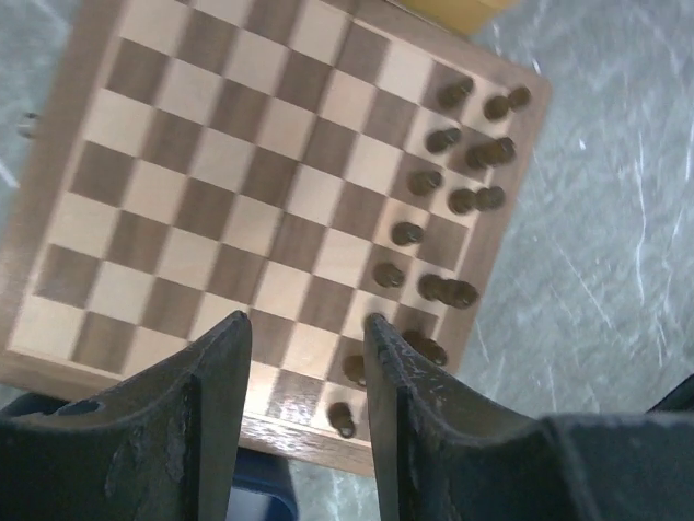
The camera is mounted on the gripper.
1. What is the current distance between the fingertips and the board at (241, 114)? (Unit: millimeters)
It measures 173 mm.
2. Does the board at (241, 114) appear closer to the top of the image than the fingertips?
Yes.
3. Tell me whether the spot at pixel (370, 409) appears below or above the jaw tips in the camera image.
The spot at pixel (370, 409) appears below the jaw tips in the camera image.
